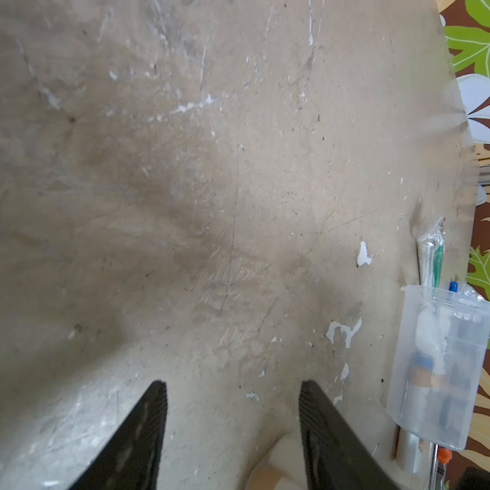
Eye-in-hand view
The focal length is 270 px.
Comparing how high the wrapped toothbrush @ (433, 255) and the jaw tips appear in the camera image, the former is higher.
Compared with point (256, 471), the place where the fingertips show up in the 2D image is higher.
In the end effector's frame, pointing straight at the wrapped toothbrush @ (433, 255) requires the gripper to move down.
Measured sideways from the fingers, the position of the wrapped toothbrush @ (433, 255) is 240 mm right.
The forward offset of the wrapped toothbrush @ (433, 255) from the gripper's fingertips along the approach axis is 231 mm.
